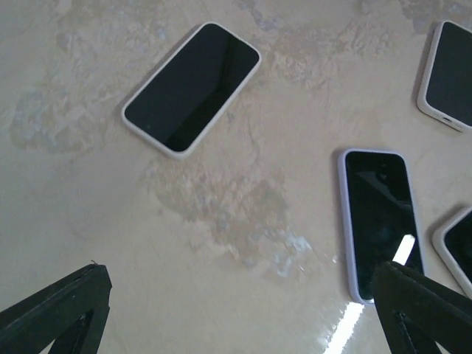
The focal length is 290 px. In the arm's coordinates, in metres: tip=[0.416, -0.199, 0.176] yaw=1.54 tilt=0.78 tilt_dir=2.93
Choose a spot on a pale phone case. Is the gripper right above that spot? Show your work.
Pale phone case: pixel (179, 155)
Spot straight below the gripper: (210, 276)
Gap right in the image ~ -0.030 m
Gap up in the image ~ 0.105 m
Image right, in the arm's axes = (cos(yaw), sin(yaw)) = (cos(1.54), sin(1.54)) = (0.031, 1.000)
Image up, in the arm's axes = (-sin(yaw), cos(yaw)) = (-1.000, 0.031)
Move = gap right * image right + gap up * image up = -0.030 * (0.031, 1.000) + 0.105 * (-1.000, 0.031) = (-0.106, -0.027) m
Target = tip + move = (0.416, -0.199) + (-0.106, -0.027) = (0.310, -0.226) m
Length of the move = sqrt((-0.106)**2 + (-0.027)**2) = 0.109 m
Lined up (within 0.02 m)? 0.109 >= 0.02, so no
